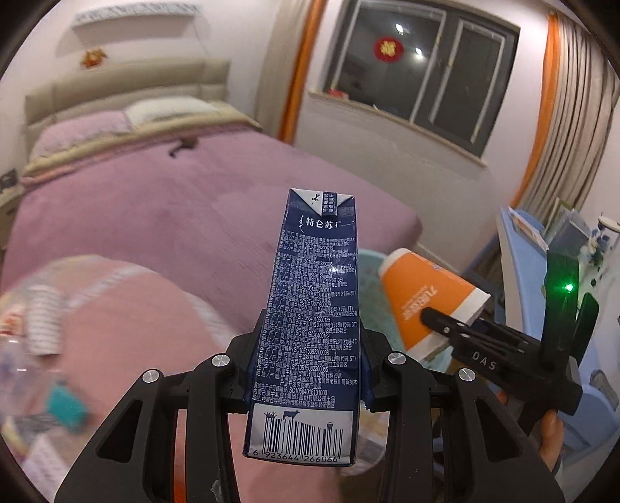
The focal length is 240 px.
**Question:** Which of the spot at column 357, row 168 or the dark blue milk carton at column 314, row 310 is the shorter distance from the camera?
**Answer:** the dark blue milk carton at column 314, row 310

**Question:** Work out whether the spot at column 350, row 116 or the basket at column 372, row 263 is the more distant one.
**Answer:** the spot at column 350, row 116

**Question:** Do you think the spot at column 292, row 322 or the spot at column 409, row 133 is closer to the camera?
**Answer:** the spot at column 292, row 322

